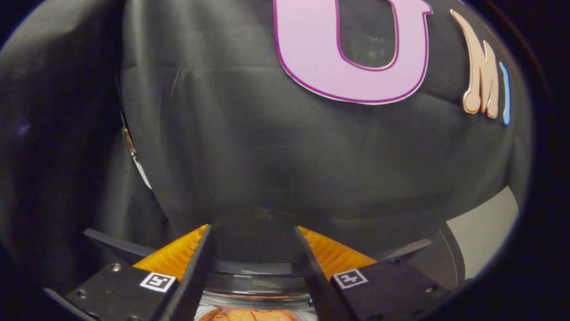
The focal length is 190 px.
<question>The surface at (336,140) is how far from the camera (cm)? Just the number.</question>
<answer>33.9</answer>
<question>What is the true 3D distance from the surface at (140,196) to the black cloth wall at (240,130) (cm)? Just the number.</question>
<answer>23.8</answer>
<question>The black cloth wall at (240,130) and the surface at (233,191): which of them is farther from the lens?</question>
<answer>surface at (233,191)</answer>
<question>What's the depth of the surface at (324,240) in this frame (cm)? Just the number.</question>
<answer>12.2</answer>
